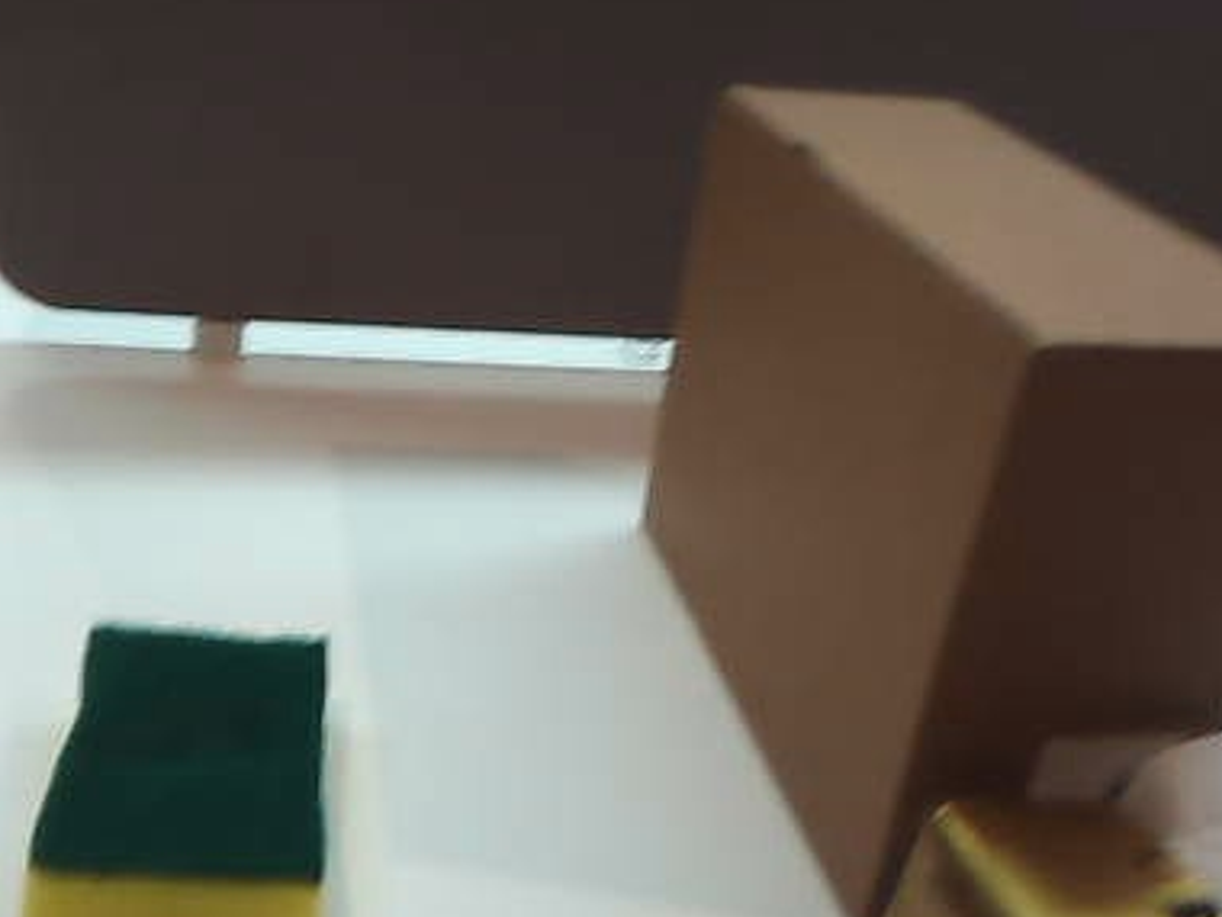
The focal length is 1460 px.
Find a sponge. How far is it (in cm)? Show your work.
Pixel: (184, 789)
Endpoints: (46, 793), (323, 803)
Apparent size = sqrt((323 - 46)^2 + (803 - 793)^2) = 277 px
True size: about 6.8 cm
Distance from the camera = focal length * true size / apparent size = 1460 * 6.8 / 277 = 35.8 cm
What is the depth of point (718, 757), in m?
0.47
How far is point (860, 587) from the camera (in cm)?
39.9
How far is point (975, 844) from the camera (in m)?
0.35
